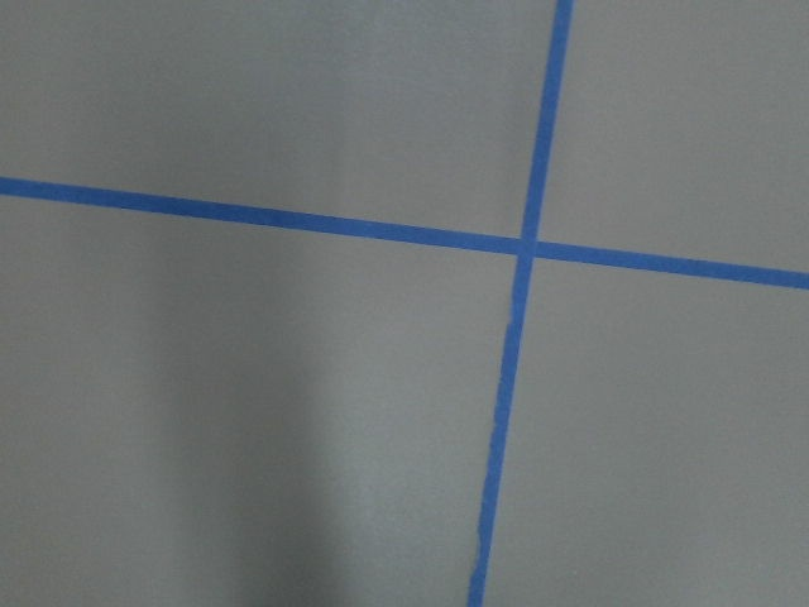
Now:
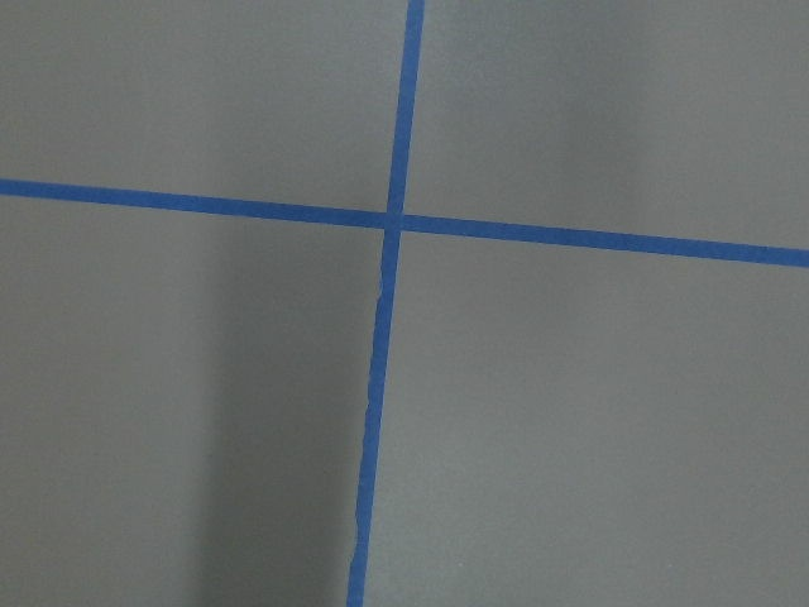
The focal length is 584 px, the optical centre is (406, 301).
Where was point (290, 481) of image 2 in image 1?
[416, 498]
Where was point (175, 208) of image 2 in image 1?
[300, 227]
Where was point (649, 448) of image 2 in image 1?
[746, 461]
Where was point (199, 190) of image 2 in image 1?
[326, 209]
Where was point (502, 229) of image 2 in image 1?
[631, 258]
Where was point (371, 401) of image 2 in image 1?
[497, 422]
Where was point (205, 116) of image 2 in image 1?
[333, 130]
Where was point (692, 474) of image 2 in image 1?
[780, 483]
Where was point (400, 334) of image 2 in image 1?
[527, 358]
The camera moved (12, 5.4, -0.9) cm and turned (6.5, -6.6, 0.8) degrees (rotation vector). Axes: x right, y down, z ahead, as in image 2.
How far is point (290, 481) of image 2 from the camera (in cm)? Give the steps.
In image 1: (416, 498)
Lens distortion: small
Without the rotation = (416, 498) rotated by (-6.5, 6.6, -0.8) degrees = (489, 577)
Disparity in x = 489 - 290 = 199 px
Pixels from centre = 489 - 406 = 83 px
Depth = (focal length · move right - pixels from centre · move ahead) / disparity = (584 · 12 - 83 · (-0.9)) / 199 = (7008 - (-74.7)) / 199 = 7082.7 / 199 = 35.6 cm
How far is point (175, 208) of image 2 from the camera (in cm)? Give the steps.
In image 1: (300, 227)
Lens distortion: small
Without the rotation = (300, 227) rotated by (-6.5, 6.6, -0.8) degrees = (368, 295)
Disparity in x = 368 - 175 = 193 px
Pixels from centre = 368 - 406 = -38 px
Depth = (focal length · move right - pixels from centre · move ahead) / disparity = (584 · 12 - (-38) · (-0.9)) / 193 = (7008 - 34.2) / 193 = 6973.8 / 193 = 36.1 cm
